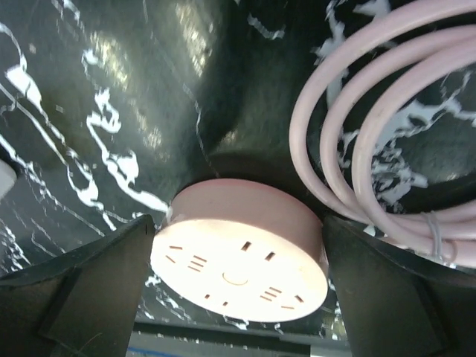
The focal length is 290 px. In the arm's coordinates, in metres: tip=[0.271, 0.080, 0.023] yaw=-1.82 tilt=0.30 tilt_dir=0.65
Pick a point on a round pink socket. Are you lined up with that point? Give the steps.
Round pink socket: pixel (239, 257)
Going straight down, the gripper lands at: (237, 219)
Gap right in the image: about 0.003 m
Gap up in the image: about -0.015 m
Image right, in the arm's axes = (cos(yaw), sin(yaw)) = (cos(-1.82), sin(-1.82)) = (-0.247, -0.969)
Image up, in the arm's axes = (-sin(yaw), cos(yaw)) = (0.969, -0.247)
Move = gap right * image right + gap up * image up = 0.003 * (-0.247, -0.969) + (-0.015) * (0.969, -0.247) = (-0.015, 0.001) m
Goal = tip + move = (0.271, 0.080) + (-0.015, 0.001) = (0.256, 0.081) m
Length of the move = sqrt((-0.015)^2 + 0.001^2) = 0.015 m
Lined up (within 0.02 m)? 0.015 < 0.02, so yes
